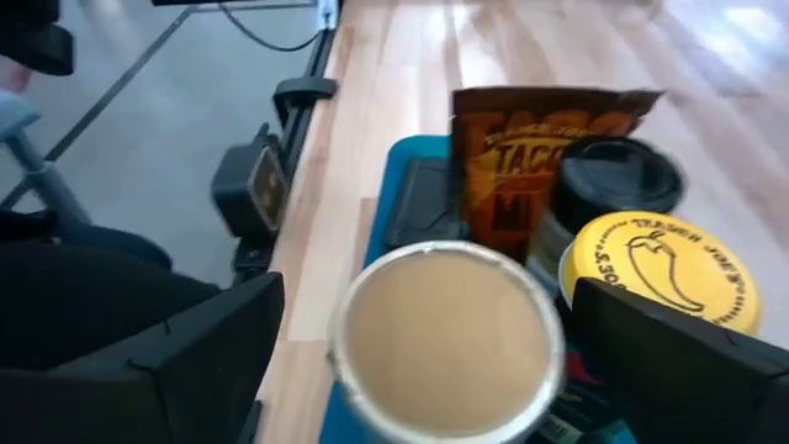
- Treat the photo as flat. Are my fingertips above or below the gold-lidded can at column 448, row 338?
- Above
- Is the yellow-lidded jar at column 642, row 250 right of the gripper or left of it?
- Right
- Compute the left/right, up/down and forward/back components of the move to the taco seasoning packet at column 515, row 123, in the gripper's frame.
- Right: 4.1 centimeters; up: 3.6 centimeters; forward: 7.9 centimeters
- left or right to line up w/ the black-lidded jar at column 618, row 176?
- Right
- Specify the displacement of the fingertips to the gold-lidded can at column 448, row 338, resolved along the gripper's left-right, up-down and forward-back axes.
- Right: 0.3 centimeters; down: 0.9 centimeters; back: 0.9 centimeters
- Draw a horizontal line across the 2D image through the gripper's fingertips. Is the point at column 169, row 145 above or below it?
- Above
